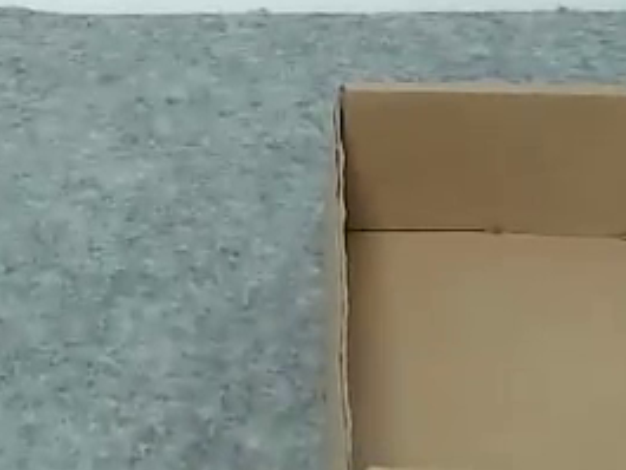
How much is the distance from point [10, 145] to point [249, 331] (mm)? About 156 mm
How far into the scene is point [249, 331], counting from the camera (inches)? About 14.9 in
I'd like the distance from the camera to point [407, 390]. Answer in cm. About 36.5 cm
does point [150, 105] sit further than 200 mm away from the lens Yep
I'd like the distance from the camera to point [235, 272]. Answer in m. About 0.402 m
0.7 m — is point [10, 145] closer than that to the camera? Yep
